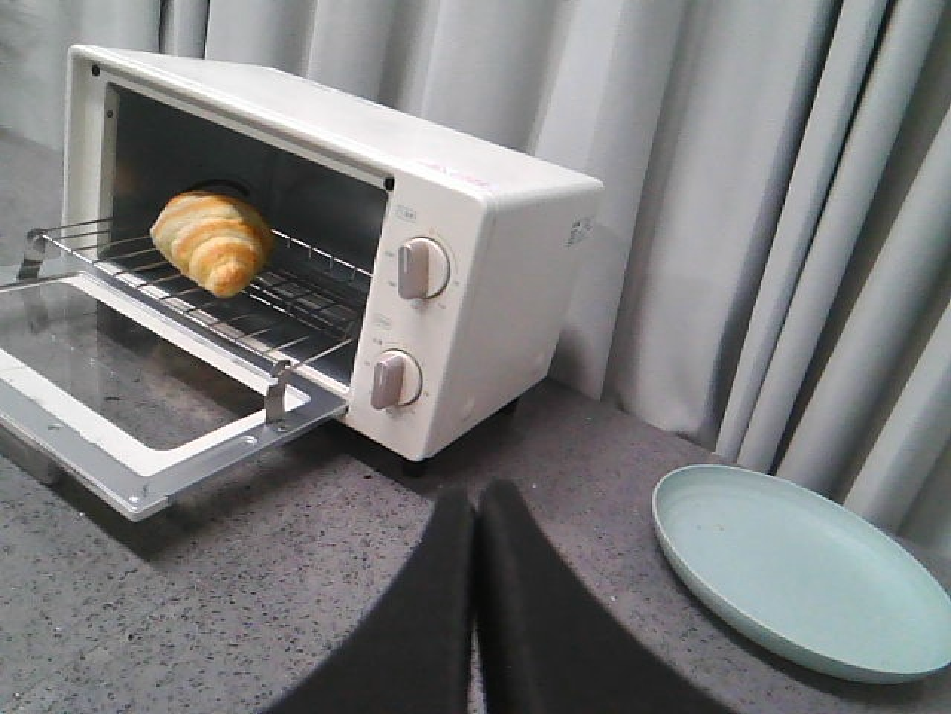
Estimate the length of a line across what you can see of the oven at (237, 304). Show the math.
Physical size ≈ 38.8 cm
Endpoints: (26, 242), (525, 389)
Apparent size = √((525 − 26)² + (389 − 242)²) = 520 px
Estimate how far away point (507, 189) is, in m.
0.442
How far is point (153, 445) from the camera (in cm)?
46.4
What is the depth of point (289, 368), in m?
0.452
